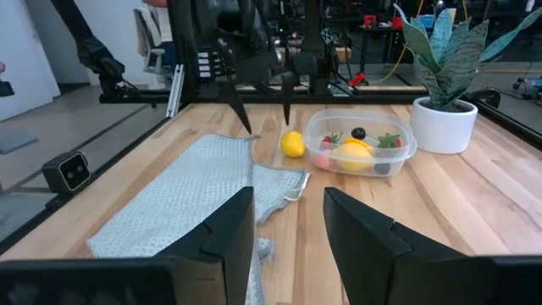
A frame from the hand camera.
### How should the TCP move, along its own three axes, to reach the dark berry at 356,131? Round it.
Using the gripper's own axes, the move from the fingertips to the dark berry at 356,131 is 0.14 meters right, 0.08 meters down and 0.38 meters forward.

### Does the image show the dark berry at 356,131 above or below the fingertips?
The dark berry at 356,131 appears above the fingertips in the image.

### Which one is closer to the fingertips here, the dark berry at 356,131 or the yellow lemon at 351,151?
Pretty sure it's the yellow lemon.

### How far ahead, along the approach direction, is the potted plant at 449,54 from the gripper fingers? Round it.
The potted plant: 0.33 meters.

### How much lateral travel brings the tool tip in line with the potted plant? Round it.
Roughly 0.25 meters right.

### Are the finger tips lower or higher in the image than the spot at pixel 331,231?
In the image, the finger tips appear higher than the spot at pixel 331,231.

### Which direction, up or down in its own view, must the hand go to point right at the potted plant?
Move up in the image.

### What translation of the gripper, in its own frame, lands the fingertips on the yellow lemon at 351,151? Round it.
Go 0.10 meters right, 0.08 meters down and 0.27 meters forward.

